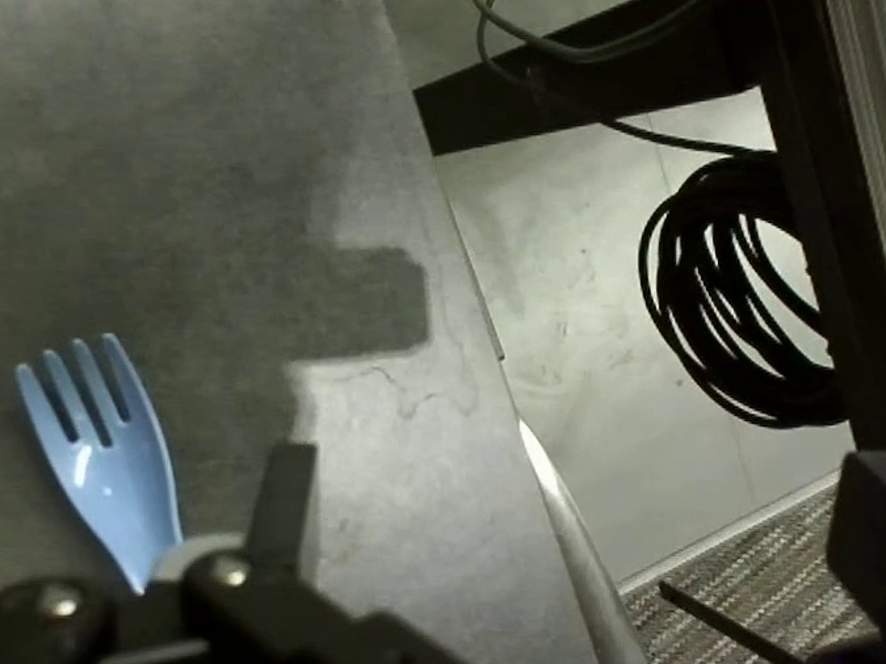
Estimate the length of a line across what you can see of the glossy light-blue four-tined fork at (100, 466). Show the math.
True span: about 2.6 cm
Edge pixels: (62, 484), (162, 439)
Span in the image = sqrt((162 - 62)^2 + (484 - 439)^2) = 110 px
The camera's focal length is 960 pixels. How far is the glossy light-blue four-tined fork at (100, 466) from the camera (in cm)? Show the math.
Distance = focal length * true span / span in the image = 960 * 2.6 / 110 = 22.7 cm
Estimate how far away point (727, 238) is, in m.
0.54
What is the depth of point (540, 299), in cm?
130.2
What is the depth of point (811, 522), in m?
1.47
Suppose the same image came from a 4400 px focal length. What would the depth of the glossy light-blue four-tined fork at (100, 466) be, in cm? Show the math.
Distance = focal length * true span / span in the image = 4400 * 2.6 / 110 = 104.0 cm
